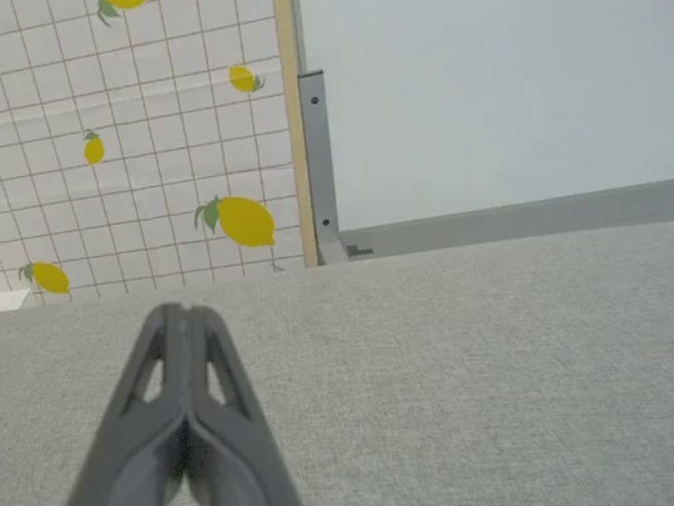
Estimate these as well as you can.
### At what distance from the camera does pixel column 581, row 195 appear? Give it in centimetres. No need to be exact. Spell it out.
One hundred twenty-four centimetres.

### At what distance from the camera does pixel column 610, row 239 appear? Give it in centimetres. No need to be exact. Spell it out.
Forty-seven centimetres.

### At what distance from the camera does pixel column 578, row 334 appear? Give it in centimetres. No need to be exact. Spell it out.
Thirty-six centimetres.

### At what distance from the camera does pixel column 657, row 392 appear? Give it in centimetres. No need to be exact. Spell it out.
Thirty-one centimetres.

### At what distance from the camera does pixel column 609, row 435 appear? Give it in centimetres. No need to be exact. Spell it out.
Twenty-nine centimetres.

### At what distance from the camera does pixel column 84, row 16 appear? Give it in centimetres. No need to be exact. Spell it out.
Seventy-nine centimetres.

